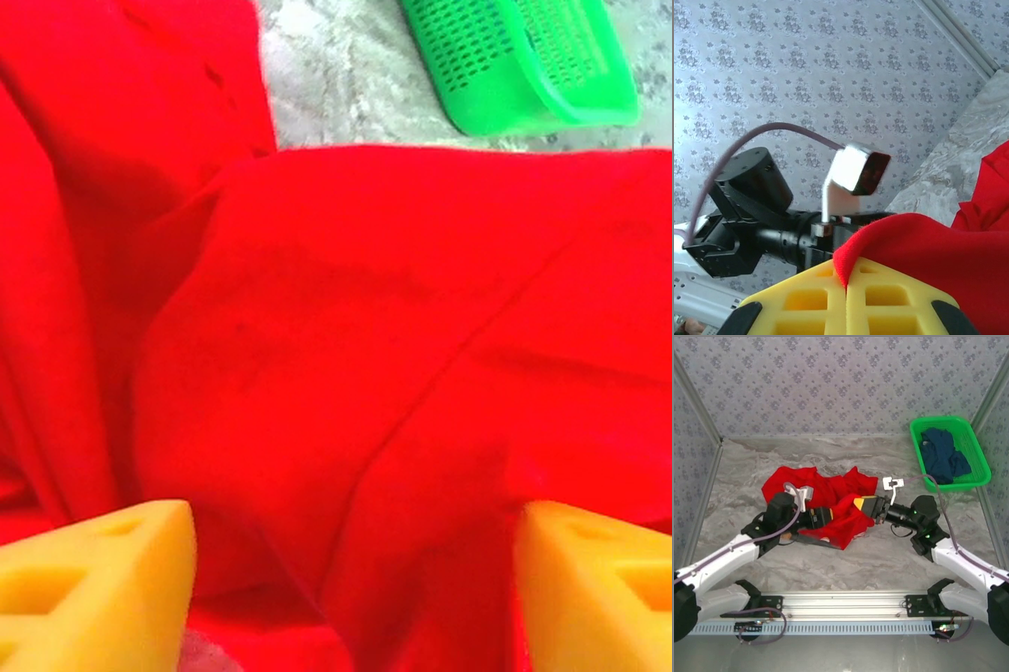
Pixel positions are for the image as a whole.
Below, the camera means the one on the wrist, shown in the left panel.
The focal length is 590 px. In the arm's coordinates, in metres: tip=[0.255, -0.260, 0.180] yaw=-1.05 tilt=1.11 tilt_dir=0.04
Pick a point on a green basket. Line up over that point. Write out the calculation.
Green basket: at (518, 33)
Going straight down, the gripper lands at: (40, 571)
Error right in the image: about 0.212 m
Error up in the image: about 0.356 m
Image right, in the arm's axes = (cos(yaw), sin(yaw)) = (cos(-1.05), sin(-1.05)) = (0.498, -0.867)
Image up, in the arm's axes = (-sin(yaw), cos(yaw)) = (0.867, 0.498)
Move = error right * image right + error up * image up = 0.212 * (0.498, -0.867) + 0.356 * (0.867, 0.498) = (0.414, -0.007) m
Goal = tip + move = (0.255, -0.260) + (0.414, -0.007) = (0.669, -0.267) m
Length of the move = sqrt(0.414^2 + (-0.007)^2) = 0.414 m
Lined up before moving (within 0.02 m)? 0.414 >= 0.02, so no
